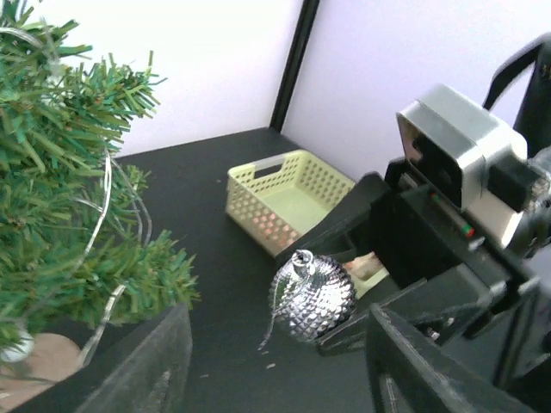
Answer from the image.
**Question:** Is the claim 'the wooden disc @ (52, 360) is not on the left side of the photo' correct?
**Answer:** No.

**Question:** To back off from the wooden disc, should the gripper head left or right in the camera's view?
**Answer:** Right.

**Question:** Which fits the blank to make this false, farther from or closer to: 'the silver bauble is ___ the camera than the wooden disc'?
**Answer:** Farther from.

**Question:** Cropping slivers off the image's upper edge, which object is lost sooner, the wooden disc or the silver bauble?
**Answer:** The silver bauble.

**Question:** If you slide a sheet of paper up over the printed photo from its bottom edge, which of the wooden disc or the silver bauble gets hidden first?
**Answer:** The wooden disc.

